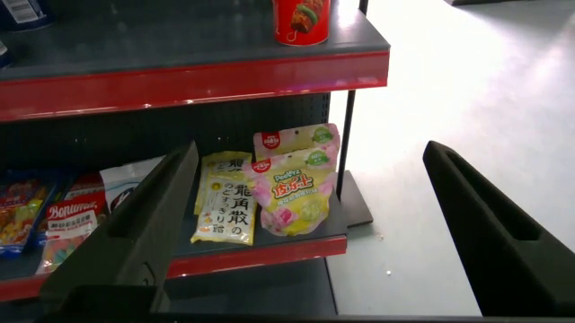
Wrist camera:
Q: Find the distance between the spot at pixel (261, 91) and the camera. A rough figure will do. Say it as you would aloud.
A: thirty-three centimetres
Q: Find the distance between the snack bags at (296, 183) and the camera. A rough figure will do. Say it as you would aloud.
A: fifty-seven centimetres
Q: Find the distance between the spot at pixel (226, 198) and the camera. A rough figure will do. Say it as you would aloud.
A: sixty-eight centimetres
